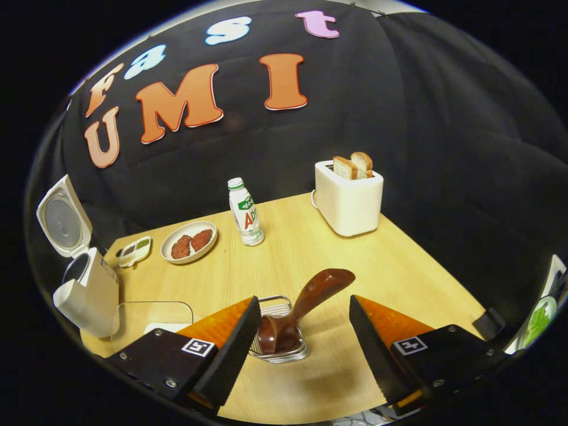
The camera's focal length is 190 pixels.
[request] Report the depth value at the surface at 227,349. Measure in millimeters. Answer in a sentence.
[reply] The camera sees the surface at 227,349 at a depth of 70 mm.
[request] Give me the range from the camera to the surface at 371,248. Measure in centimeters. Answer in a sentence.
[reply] Along the camera's viewing axis, the surface at 371,248 is 40.1 cm out.
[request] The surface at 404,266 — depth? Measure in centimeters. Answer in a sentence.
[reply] Measured from the camera, the surface at 404,266 is 32.4 cm away.
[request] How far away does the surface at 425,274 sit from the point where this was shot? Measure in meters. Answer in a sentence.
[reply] Relative to the camera, the surface at 425,274 sits at a depth of 0.287 m.
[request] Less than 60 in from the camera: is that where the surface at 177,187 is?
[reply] yes
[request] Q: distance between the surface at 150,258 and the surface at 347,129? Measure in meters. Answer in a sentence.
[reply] From the surface at 150,258 to the surface at 347,129 it is 0.929 m.
